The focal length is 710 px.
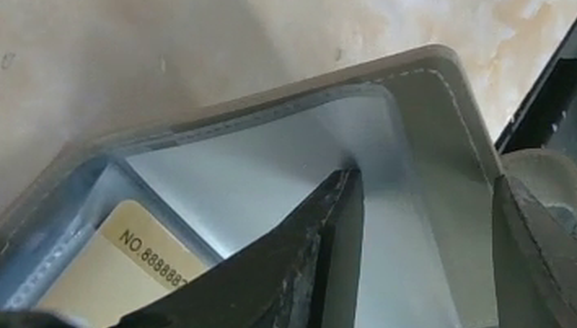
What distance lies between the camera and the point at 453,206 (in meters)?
0.143

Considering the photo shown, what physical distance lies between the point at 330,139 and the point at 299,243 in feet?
0.131

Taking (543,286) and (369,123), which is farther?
(369,123)

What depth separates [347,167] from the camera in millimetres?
144

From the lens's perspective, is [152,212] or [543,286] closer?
[543,286]

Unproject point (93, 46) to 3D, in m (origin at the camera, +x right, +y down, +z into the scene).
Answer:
(-0.039, -0.024, 0.152)

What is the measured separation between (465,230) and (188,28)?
0.255 ft

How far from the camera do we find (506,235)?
0.110 metres

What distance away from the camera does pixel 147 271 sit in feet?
0.552

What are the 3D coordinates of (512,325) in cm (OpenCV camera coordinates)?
(3.4, 2.5, 10.5)

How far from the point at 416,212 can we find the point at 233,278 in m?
0.064

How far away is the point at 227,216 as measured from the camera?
0.557 feet

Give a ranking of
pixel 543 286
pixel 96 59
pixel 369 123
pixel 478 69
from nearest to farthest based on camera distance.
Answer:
pixel 543 286
pixel 369 123
pixel 96 59
pixel 478 69

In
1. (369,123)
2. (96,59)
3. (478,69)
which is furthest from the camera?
(478,69)

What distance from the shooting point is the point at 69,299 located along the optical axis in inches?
6.21

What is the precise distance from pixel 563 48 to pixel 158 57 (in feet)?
0.718

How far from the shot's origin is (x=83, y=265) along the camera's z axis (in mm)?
157

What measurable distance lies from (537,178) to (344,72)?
0.091 metres

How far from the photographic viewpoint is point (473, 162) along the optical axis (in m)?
0.134

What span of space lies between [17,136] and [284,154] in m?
0.051

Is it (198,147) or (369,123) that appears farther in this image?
(198,147)

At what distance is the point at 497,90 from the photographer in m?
0.275

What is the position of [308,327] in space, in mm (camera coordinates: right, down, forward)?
(3, 20, 91)
